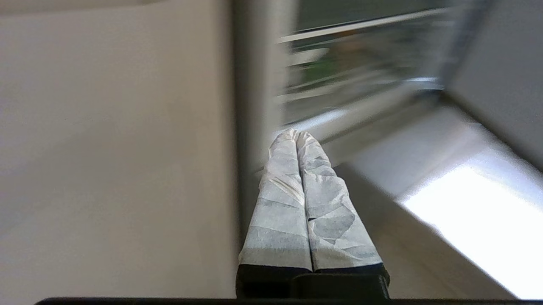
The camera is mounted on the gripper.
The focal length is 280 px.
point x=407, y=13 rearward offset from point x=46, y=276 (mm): 152
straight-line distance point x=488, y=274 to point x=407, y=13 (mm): 1317
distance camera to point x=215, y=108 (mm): 342
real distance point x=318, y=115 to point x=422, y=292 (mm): 1109
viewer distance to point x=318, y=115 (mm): 513
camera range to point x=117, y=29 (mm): 237
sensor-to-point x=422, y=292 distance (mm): 1191
